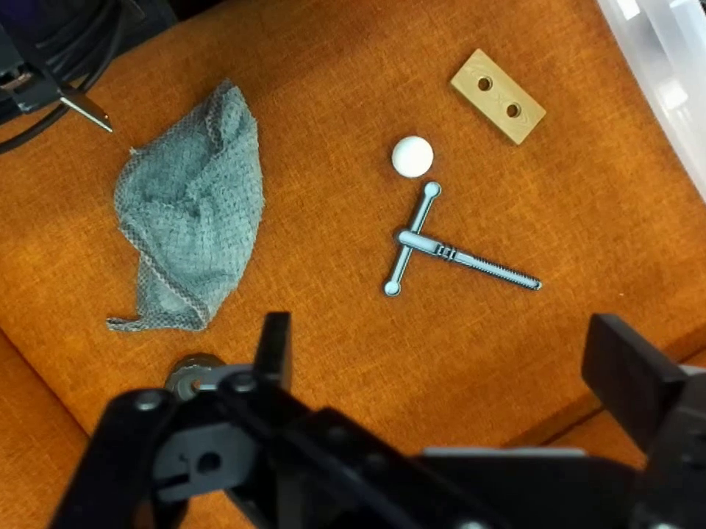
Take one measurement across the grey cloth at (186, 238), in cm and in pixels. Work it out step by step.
Physical span ≈ 20.5 cm
Edge pixels: (181, 329), (194, 108)
Apparent span = √((194 − 181)² + (329 − 108)²) = 221 px
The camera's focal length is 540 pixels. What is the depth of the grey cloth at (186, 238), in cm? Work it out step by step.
Distance = focal length × physical span / apparent span = 540 × 20.5 / 221 = 50.1 cm
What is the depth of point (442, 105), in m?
0.511
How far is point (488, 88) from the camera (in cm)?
50.7
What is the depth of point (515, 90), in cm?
50.2
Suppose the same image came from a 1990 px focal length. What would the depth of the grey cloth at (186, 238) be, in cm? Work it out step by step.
Distance = focal length × physical span / apparent span = 1990 × 20.5 / 221 = 184.6 cm
